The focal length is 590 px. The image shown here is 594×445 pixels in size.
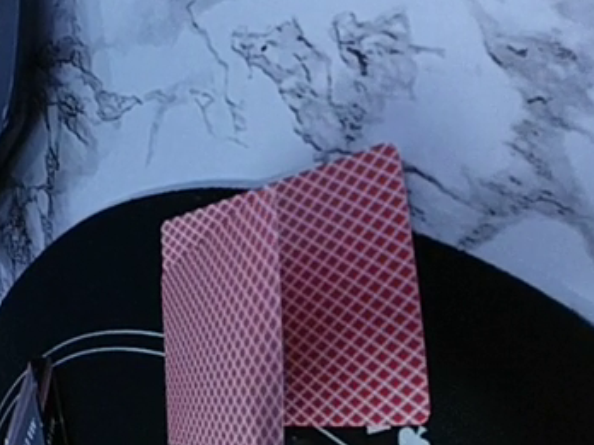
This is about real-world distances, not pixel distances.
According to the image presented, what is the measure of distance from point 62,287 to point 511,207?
185 mm

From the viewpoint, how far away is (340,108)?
14.8cm

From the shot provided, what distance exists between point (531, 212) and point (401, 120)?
0.039m

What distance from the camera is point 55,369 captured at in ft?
0.750

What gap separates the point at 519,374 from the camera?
10.7 cm

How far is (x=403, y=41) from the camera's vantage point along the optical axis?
0.137 m

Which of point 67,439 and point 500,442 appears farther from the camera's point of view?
point 67,439

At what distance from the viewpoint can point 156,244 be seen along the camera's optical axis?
0.621 feet

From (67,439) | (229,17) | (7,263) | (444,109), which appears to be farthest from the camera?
(7,263)

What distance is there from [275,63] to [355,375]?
8.9cm

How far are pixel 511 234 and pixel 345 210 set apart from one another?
4.1 cm

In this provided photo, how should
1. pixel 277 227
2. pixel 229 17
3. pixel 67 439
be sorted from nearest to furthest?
pixel 277 227 → pixel 229 17 → pixel 67 439

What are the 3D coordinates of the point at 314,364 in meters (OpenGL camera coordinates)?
(0.005, -0.034, -0.140)

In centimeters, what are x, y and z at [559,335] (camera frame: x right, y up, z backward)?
(5.0, -2.2, -10.3)

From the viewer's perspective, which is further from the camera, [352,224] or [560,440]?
[352,224]

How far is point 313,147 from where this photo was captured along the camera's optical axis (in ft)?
0.503

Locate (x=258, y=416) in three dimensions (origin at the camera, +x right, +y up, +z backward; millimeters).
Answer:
(-9, -49, -143)

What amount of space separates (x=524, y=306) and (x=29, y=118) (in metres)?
0.266

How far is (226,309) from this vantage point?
16.0 centimetres

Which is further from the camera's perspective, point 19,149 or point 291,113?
point 19,149

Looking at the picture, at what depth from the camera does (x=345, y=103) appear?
14.7 centimetres

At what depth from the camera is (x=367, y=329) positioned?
0.131 meters

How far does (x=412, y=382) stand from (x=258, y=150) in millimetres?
79
